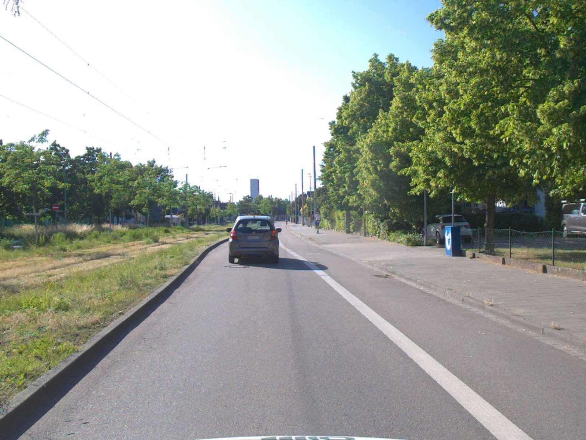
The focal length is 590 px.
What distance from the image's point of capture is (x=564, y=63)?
11.8 metres

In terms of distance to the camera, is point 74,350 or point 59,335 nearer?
point 74,350

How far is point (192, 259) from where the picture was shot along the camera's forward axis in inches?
733

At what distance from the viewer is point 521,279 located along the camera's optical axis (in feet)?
42.7

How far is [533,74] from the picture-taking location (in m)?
13.5

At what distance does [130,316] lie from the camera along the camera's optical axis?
818 cm

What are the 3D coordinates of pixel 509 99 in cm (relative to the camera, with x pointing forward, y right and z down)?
(1242, 450, -238)

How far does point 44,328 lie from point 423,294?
7438mm

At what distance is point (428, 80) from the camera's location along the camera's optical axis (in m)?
22.0

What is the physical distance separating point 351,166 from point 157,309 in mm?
28434

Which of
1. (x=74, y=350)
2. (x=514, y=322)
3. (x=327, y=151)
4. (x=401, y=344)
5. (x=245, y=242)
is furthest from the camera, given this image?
(x=327, y=151)

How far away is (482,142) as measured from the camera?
14.0 metres

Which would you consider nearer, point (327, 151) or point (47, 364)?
point (47, 364)

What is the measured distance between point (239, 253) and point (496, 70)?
9.27m

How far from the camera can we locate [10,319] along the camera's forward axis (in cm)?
803

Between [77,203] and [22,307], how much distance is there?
68830 mm

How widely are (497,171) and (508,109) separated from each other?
553cm

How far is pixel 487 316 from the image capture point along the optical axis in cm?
922

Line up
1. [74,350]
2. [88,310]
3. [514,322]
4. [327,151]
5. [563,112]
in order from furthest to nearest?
1. [327,151]
2. [563,112]
3. [514,322]
4. [88,310]
5. [74,350]

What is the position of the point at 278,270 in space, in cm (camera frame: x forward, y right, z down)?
(1691, -40, 138)

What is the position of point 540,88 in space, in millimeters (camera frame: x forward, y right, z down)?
(12011, 4964, -2525)

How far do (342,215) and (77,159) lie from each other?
3760 centimetres
